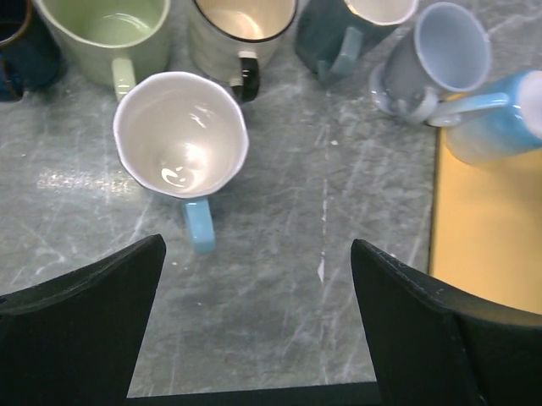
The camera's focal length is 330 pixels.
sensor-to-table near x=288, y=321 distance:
13.0 in.
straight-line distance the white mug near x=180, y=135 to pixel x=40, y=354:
9.0 in.
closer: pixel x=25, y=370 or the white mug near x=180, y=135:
Pixel x=25, y=370.
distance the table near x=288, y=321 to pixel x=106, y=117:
10.3 in.
